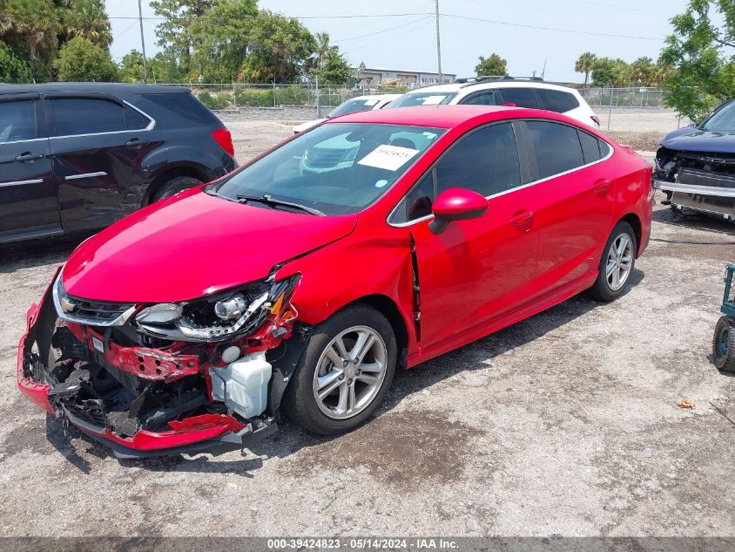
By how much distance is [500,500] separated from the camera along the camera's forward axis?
9.82 ft

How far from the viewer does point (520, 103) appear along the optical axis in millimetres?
10205

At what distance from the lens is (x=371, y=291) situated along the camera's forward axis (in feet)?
11.1

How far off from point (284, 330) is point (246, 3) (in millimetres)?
71985

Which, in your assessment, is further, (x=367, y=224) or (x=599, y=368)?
(x=599, y=368)

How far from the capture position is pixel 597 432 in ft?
11.7

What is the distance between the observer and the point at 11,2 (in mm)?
38954

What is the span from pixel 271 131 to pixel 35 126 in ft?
69.0

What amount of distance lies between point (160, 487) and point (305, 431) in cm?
81

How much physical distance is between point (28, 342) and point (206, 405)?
116cm

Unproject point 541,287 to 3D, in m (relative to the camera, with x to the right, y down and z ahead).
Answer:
(1.23, 0.08, 4.61)

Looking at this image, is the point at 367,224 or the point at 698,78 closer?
the point at 367,224

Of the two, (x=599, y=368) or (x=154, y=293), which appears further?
(x=599, y=368)

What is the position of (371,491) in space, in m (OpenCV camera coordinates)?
(0.02, 1.01, 3.06)

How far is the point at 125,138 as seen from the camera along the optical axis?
7045 millimetres

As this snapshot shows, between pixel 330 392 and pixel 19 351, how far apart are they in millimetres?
1701

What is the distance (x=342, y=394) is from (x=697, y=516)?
1745 millimetres

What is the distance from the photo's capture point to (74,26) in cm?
4295

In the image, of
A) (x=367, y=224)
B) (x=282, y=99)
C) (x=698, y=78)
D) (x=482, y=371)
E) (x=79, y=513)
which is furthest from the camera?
(x=282, y=99)

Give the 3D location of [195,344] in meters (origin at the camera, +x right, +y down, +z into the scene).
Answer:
(-0.78, 0.31, 2.97)

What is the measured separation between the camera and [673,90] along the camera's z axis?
1311 centimetres

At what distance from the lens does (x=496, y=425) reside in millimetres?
3641

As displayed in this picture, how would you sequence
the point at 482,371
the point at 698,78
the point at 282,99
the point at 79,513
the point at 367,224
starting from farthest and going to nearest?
the point at 282,99, the point at 698,78, the point at 482,371, the point at 367,224, the point at 79,513
